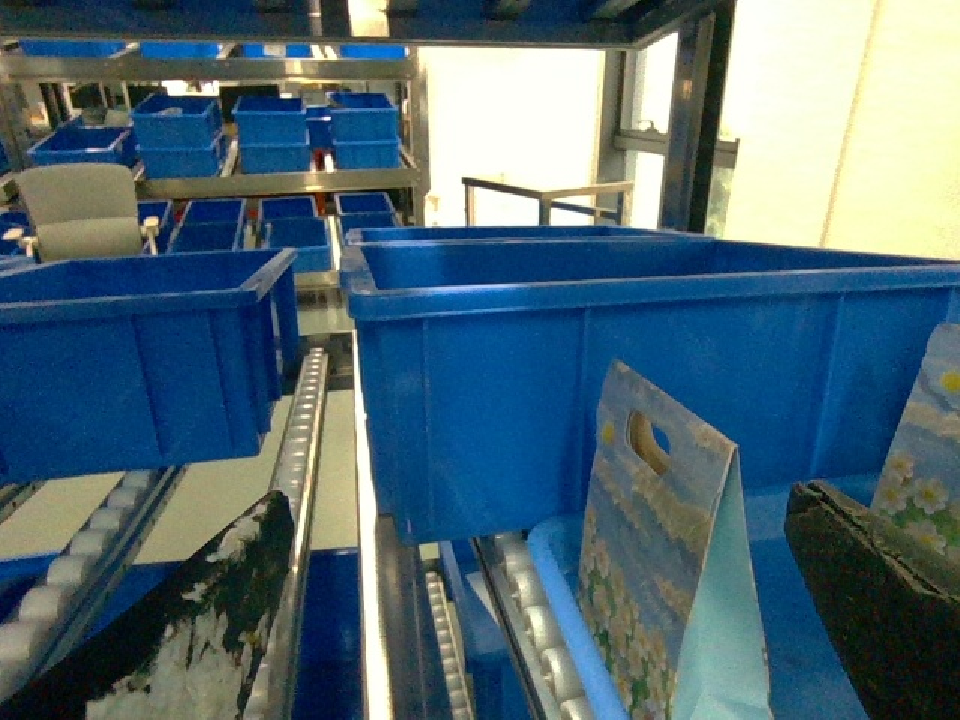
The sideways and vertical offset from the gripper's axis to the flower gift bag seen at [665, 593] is 6.4cm to the right and 13.6cm down.
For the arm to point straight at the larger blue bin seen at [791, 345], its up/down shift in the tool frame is 12.5cm down.
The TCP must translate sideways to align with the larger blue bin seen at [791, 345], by 20.2cm to the right.
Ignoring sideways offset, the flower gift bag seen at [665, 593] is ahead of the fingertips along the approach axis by 9.3cm.
